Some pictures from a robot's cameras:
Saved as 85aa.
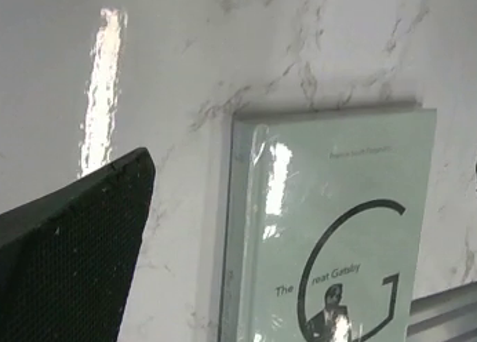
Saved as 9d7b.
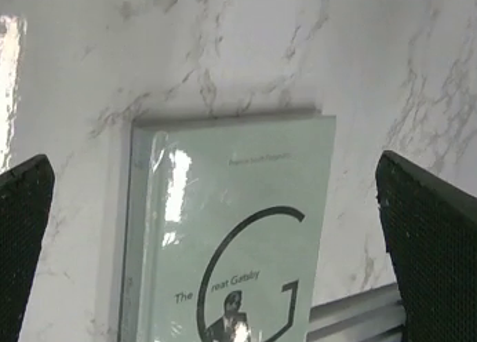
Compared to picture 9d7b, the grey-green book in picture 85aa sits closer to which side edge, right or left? right
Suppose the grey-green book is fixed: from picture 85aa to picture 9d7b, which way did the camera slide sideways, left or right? right
